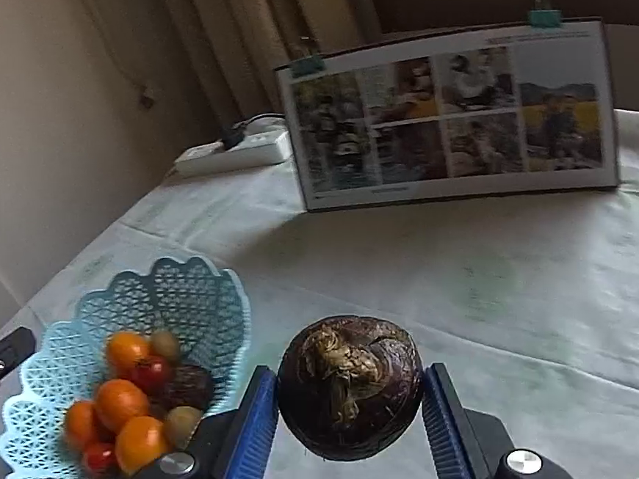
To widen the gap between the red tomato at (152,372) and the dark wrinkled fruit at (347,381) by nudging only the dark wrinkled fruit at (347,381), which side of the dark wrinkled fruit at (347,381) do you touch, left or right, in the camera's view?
left
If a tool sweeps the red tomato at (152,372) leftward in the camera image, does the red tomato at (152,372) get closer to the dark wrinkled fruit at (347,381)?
no
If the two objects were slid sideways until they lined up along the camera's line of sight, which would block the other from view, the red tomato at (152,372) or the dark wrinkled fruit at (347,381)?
the dark wrinkled fruit
